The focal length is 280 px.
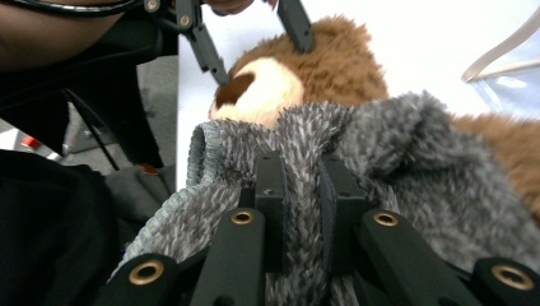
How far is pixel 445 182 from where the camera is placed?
0.326 ft

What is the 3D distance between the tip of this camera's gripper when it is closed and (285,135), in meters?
0.018

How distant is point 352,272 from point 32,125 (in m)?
1.229

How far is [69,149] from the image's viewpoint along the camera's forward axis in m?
1.304

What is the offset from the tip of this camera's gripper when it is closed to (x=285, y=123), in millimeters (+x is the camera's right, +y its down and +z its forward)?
(-1, -21, 20)

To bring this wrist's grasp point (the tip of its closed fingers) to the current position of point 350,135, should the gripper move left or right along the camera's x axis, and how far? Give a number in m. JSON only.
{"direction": "right", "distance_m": 0.027}

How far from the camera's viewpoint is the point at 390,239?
0.061 m

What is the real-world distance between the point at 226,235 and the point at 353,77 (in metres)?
0.130

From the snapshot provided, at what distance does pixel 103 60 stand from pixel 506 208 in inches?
16.51

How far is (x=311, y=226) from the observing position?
0.285 ft

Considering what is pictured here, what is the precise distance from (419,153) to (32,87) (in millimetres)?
460

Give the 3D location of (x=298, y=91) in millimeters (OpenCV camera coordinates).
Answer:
(17, -36, 162)

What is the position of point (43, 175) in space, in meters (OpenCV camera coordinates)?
(-0.252, 0.025, 0.306)

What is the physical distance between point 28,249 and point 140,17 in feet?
1.085

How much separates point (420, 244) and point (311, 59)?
13.5 cm

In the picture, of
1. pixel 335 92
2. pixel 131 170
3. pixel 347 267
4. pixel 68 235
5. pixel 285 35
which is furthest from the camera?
pixel 131 170

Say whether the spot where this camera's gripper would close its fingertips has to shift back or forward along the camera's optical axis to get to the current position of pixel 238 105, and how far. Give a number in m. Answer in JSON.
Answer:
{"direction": "forward", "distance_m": 0.049}

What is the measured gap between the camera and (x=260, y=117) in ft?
0.512

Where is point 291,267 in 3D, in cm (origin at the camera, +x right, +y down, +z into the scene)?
(0.6, 3.3, 8.1)

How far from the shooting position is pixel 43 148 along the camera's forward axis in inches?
50.98

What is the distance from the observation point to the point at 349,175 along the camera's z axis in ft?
0.279

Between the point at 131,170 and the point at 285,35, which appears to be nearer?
the point at 285,35

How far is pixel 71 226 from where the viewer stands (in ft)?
0.897

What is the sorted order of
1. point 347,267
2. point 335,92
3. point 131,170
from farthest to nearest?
point 131,170
point 335,92
point 347,267

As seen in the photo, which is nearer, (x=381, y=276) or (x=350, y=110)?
(x=381, y=276)

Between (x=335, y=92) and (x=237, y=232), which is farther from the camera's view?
(x=335, y=92)

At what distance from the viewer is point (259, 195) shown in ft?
0.247
